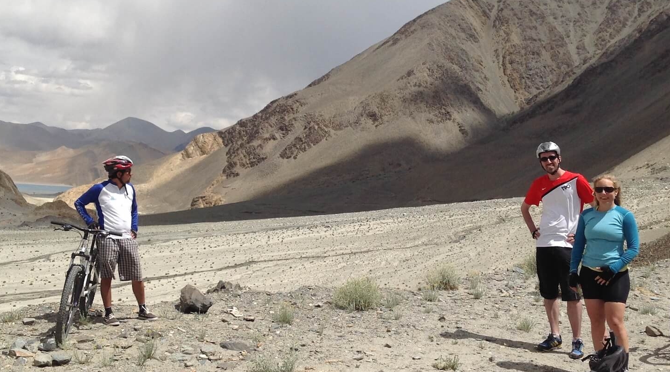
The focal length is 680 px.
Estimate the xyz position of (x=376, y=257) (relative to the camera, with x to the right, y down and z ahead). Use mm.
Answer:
(1118, 1912, 18421)

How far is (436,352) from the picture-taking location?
6945 millimetres

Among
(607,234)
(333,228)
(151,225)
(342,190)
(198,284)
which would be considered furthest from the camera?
(342,190)

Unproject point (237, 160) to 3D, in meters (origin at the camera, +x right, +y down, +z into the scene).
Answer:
(-11.04, -2.87, 76.26)

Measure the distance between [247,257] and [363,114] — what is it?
58042 millimetres

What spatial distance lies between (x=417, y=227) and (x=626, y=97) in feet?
141

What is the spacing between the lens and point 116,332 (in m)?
7.05

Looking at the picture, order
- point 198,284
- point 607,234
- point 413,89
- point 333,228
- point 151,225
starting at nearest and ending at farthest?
point 607,234, point 198,284, point 333,228, point 151,225, point 413,89

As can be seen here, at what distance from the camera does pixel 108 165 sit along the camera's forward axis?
7302 millimetres

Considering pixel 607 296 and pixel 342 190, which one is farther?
pixel 342 190

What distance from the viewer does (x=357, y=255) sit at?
1903 centimetres

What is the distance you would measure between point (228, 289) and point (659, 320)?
5.49m

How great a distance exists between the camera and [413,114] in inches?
2977

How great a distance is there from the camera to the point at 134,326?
23.9 ft

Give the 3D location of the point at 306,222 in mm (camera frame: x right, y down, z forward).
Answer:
(-1337, 1658, 30973)

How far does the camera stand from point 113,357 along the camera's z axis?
20.2 ft

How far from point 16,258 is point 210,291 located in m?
12.0

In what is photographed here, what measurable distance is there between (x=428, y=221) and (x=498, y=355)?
2041 centimetres

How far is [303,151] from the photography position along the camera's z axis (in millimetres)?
73283

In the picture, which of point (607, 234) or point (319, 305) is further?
point (319, 305)

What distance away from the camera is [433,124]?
248 ft

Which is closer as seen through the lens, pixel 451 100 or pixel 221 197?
pixel 221 197

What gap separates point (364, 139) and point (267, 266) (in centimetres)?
5593
